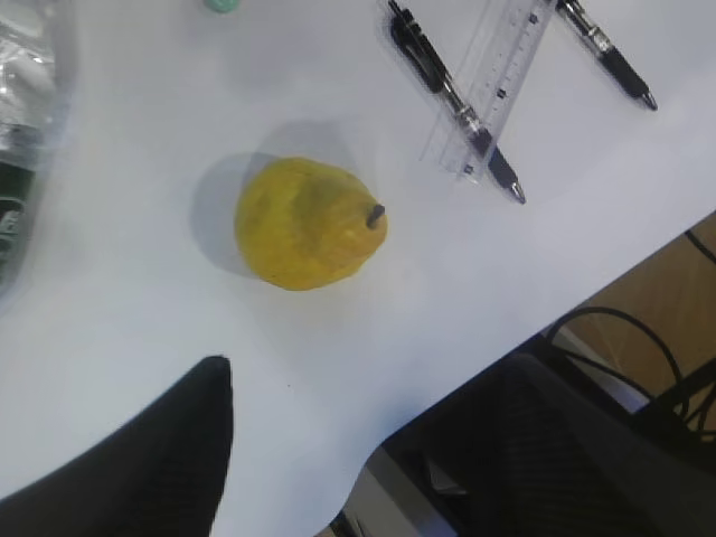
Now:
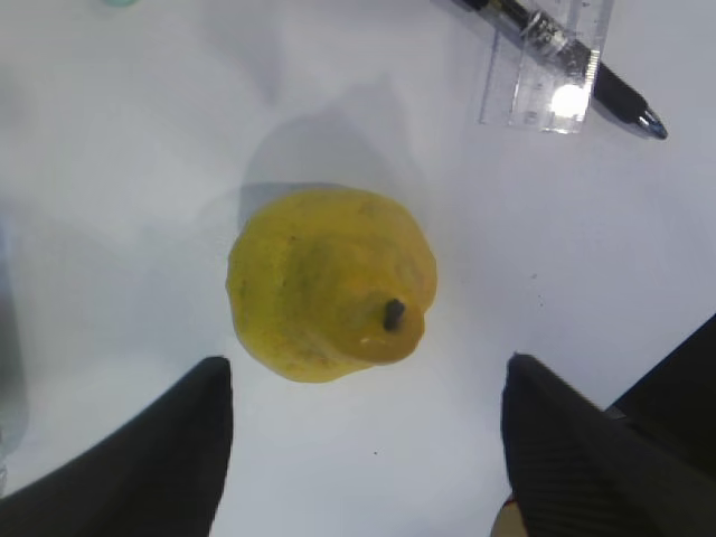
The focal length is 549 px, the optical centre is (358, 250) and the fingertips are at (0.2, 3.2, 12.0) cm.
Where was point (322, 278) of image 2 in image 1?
[330, 192]
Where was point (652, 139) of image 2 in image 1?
[516, 203]
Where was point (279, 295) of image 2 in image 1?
[291, 203]
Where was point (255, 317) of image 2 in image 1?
[268, 217]
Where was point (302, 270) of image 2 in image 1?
[314, 188]
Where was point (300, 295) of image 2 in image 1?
[310, 201]
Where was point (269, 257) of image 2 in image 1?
[288, 181]
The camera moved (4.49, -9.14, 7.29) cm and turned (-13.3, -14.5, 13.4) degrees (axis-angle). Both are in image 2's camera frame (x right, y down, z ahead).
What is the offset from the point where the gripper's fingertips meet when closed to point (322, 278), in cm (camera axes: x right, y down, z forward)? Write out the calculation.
Match in image 1: (330, 192)
Lens distortion: small
With the camera's turn undone = (330, 192) rotated by (13.3, 14.5, -13.4) degrees = (443, 48)
Parallax in y = 48 - 278 = -230 px
Pixels from centre = 48 - 250 = -202 px
Depth = (focal length · move down - pixels from centre · move ahead) / parallax = (549 · (-9.14) - (-202) · 7.29) / (-230) = (-5017.86 - (-1472.58)) / (-230) = -3545.28 / (-230) = 15.4 cm
Right of the camera = (x - centre x) · depth / focal length = (322 - 358) · 15.4 / 549 = -1.0 cm
Down from the camera = (y - centre y) · depth / focal length = (278 - 250) · 15.4 / 549 = 0.8 cm
Offset = (right, down, depth) - fingertips = (-1.0, 0.8, 15.4) - (0.2, 3.2, 12.0) = (-1.2, -2.4, 3.4) cm
Would the fingertips close on that exact spot? no
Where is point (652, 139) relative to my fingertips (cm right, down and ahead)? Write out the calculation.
Match in image 1: (516, 203)
Lens distortion: small
With the camera's turn undone = (516, 203) rotated by (13.3, 14.5, -13.4) degrees = (662, -5)
Parallax in y = -5 - 139 = -144 px
Pixels from centre = -5 - 250 = -255 px
Depth = (focal length · move down - pixels from centre · move ahead) / parallax = (549 · (-9.14) - (-255) · 7.29) / (-144) = (-5017.86 - (-1858.95)) / (-144) = -3158.91 / (-144) = 21.9 cm
Right of the camera = (x - centre x) · depth / focal length = (652 - 358) · 21.9 / 549 = 11.7 cm
Down from the camera = (y - centre y) · depth / focal length = (139 - 250) · 21.9 / 549 = -4.4 cm
Offset = (right, down, depth) - fingertips = (11.7, -4.4, 21.9) - (0.2, 3.2, 12.0) = (11.5, -7.6, 9.9) cm
Would the fingertips close on that exact spot? no
